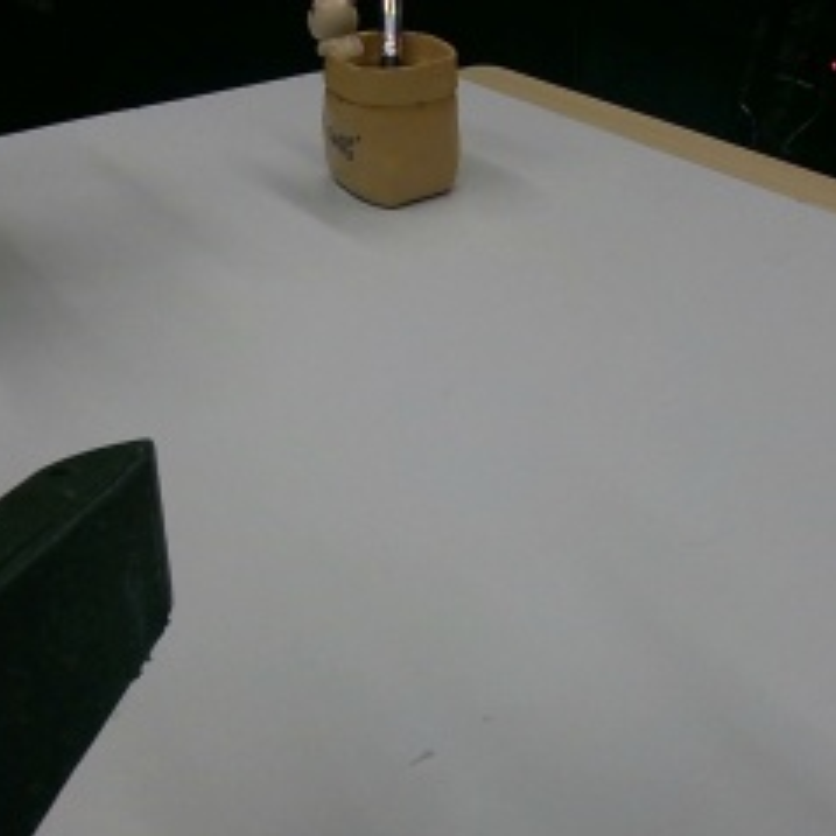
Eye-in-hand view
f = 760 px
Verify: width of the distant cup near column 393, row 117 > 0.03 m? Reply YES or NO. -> YES
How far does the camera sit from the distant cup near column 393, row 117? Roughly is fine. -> 0.40 m
